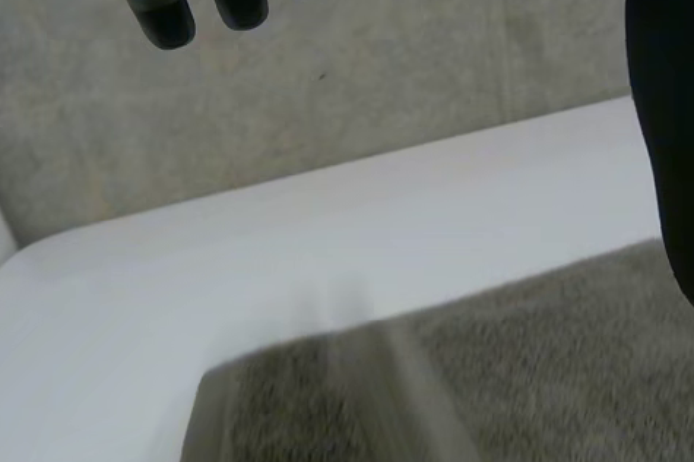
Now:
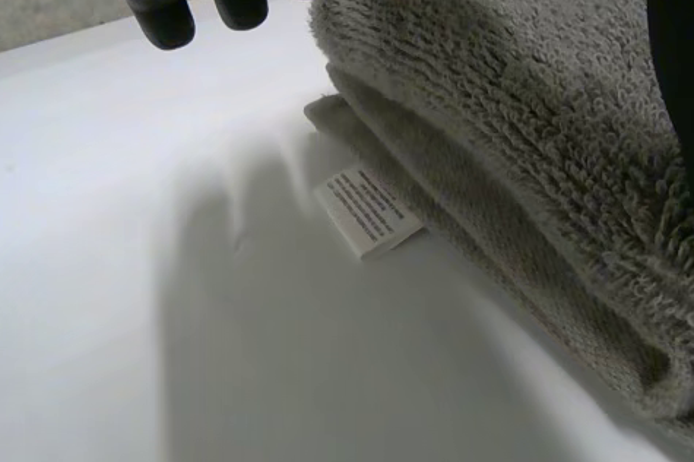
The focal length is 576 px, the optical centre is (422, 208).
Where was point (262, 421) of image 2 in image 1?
out of view
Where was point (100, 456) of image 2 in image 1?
out of view
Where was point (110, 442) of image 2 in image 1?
out of view
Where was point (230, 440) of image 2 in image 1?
out of view
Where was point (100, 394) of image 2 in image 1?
out of view
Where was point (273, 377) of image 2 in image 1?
out of view
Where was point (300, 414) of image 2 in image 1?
out of view
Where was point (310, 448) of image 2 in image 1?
out of view
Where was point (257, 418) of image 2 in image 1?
out of view
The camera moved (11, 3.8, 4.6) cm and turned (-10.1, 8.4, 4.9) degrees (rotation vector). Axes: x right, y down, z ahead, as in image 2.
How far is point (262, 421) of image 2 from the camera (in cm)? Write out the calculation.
Same point in image 1: out of view, so can't triangulate
Estimated depth ≈ 24.9 cm
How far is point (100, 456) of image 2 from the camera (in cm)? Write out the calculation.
Same point in image 1: out of view, so can't triangulate
Estimated depth ≈ 24.3 cm
